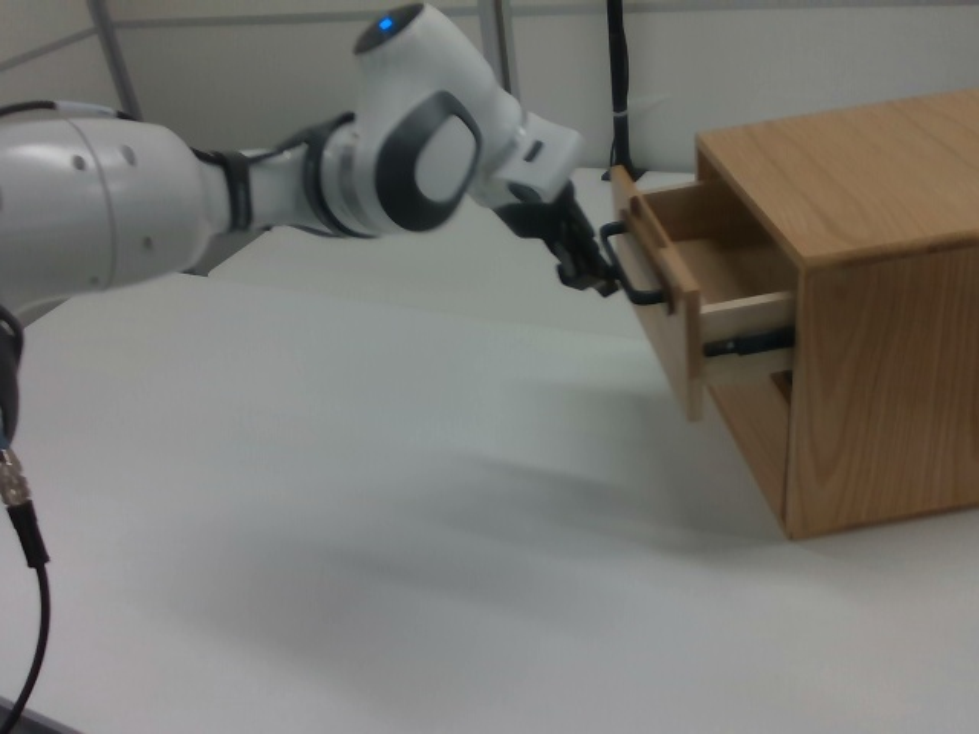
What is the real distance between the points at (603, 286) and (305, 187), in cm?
32.4
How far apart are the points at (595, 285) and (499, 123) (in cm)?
22.2
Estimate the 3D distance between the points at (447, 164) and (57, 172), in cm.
29.5
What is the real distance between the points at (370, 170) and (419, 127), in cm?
5.0
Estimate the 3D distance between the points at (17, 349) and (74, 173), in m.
0.108
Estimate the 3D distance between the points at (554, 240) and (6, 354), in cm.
50.1
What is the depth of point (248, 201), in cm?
75.0
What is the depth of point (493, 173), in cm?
79.9
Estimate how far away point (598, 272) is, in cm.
90.8
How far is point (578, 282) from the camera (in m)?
0.895
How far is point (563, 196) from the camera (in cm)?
85.5
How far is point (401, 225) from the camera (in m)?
0.739
